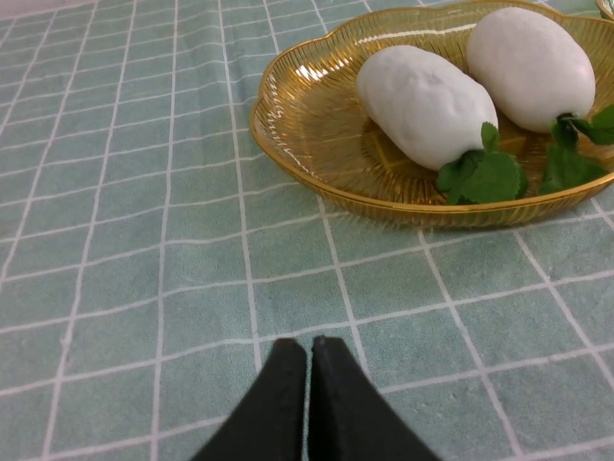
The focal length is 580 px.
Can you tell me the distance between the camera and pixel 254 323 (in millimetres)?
284

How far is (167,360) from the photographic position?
0.273 m

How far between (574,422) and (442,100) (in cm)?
17.6

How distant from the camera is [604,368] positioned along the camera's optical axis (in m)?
0.243

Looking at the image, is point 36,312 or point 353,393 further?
point 36,312

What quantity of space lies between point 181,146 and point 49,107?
154 mm

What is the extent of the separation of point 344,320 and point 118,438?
0.114m

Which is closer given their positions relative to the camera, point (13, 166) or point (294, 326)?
point (294, 326)

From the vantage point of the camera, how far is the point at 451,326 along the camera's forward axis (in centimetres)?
26.8

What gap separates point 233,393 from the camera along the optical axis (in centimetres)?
25.5

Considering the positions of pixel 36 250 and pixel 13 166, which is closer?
pixel 36 250

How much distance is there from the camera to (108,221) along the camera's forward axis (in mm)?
362

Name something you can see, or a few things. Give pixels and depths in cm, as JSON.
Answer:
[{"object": "yellow plate", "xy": [293, 141], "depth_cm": 38.8}]

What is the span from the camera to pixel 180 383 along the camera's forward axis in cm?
26.2

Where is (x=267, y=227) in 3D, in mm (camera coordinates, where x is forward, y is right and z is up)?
(337, -23, 2)

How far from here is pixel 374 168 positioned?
36.7 cm

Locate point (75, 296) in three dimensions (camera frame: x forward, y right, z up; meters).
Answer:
(0.314, -0.126, -0.036)

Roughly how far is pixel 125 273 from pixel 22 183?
0.142 metres
